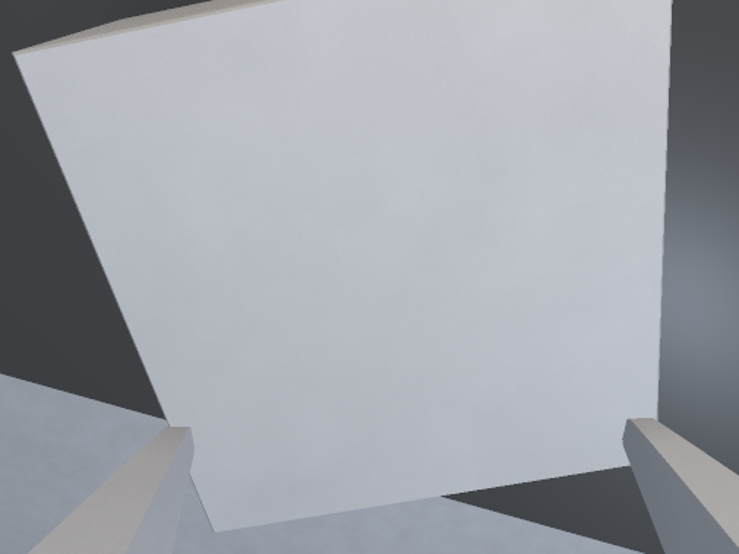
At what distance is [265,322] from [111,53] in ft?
0.287

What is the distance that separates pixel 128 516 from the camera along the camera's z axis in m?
0.102

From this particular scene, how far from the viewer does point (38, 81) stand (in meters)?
0.165

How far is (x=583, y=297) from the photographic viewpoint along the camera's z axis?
7.92 inches

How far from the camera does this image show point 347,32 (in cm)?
16.3

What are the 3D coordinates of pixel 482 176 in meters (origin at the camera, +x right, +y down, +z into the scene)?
(0.032, -0.029, 0.182)

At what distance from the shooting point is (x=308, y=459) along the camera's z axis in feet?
0.745

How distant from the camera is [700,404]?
13.47 inches

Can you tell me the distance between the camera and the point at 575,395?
21.9cm

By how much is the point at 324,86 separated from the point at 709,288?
233 millimetres

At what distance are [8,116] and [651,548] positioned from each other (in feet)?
1.373

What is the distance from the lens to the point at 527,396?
8.59 inches

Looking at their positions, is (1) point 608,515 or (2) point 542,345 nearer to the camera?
(2) point 542,345

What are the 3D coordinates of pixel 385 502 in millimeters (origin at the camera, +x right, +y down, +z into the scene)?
(6, 84, 238)

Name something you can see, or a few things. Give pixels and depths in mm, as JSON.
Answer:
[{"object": "box", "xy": [385, 217], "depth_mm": 186}]

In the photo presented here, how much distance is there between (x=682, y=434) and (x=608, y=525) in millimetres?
75
